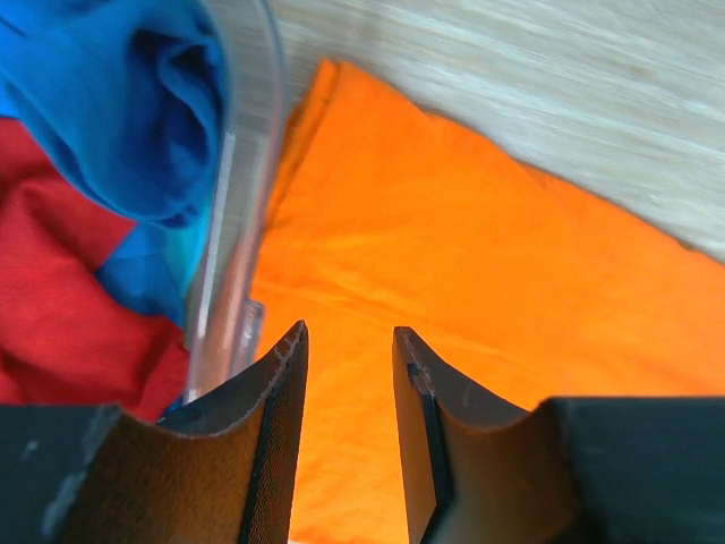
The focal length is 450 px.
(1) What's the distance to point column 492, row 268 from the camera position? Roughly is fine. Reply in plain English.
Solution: Around 235 mm.
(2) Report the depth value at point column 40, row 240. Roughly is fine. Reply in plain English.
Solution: 157 mm from the camera.
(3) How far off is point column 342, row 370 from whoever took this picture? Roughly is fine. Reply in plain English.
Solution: Point column 342, row 370 sits about 263 mm away.
